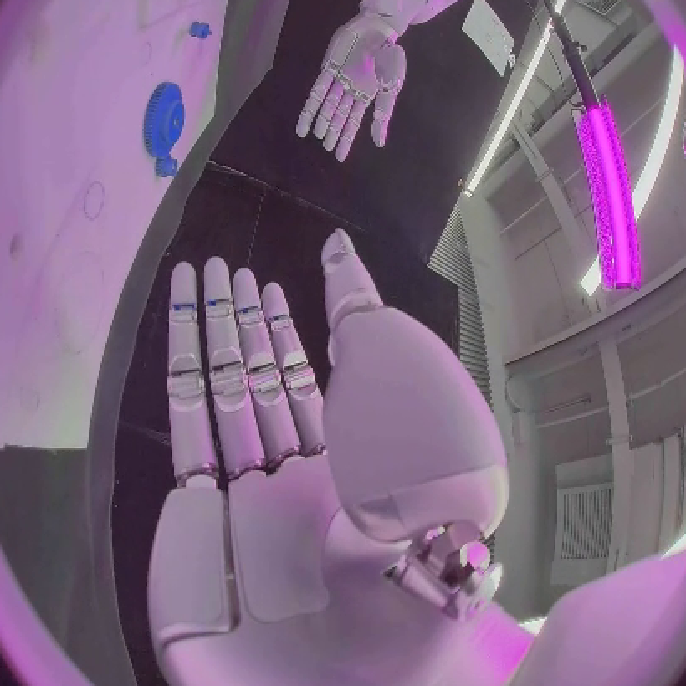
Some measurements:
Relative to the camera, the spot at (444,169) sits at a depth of 36.1 inches.
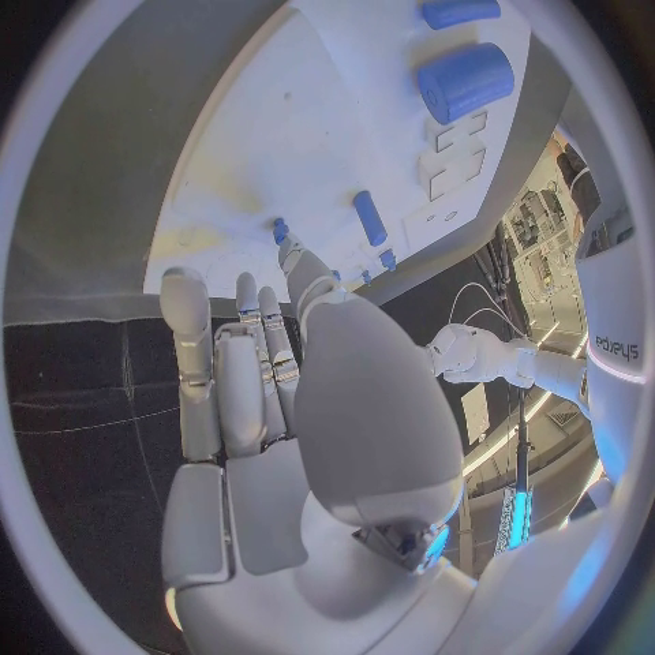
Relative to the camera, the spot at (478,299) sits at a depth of 25.6 inches.
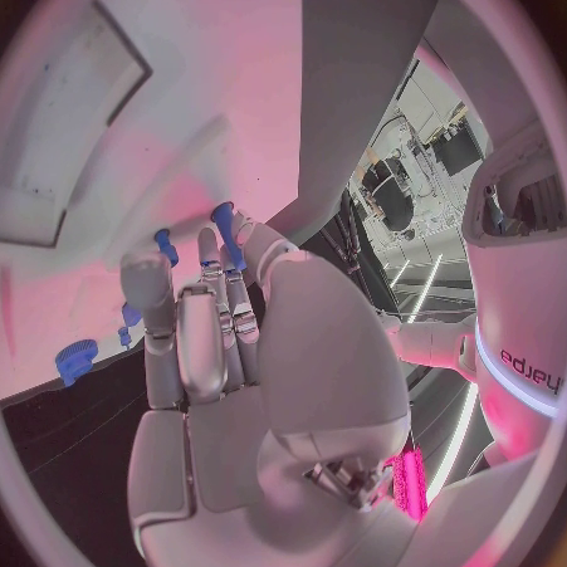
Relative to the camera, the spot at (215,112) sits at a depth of 2.4 inches.
